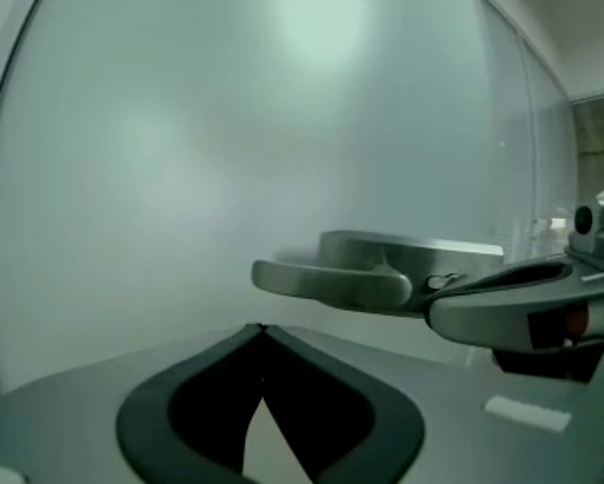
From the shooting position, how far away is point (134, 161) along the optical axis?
413 millimetres

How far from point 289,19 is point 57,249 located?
74.5 cm

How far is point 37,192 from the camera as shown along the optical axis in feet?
1.077

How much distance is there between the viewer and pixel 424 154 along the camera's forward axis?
706 millimetres

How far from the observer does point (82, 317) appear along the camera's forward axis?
410 mm

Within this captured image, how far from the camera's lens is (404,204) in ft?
2.284

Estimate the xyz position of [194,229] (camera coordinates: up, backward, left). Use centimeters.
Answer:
(2.4, -49.9, 22.6)

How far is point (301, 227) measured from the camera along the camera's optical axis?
59.0cm

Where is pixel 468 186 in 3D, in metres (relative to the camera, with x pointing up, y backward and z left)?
(0.183, -0.826, -0.597)

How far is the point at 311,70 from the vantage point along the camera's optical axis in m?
0.532

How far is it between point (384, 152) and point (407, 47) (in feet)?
1.226

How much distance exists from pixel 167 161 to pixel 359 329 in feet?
2.078

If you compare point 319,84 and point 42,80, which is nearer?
point 42,80

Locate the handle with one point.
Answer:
(334, 276)

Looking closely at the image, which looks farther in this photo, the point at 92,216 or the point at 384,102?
the point at 384,102

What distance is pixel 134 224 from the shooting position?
439 millimetres

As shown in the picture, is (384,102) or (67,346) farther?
(384,102)

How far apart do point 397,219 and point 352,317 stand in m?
0.293
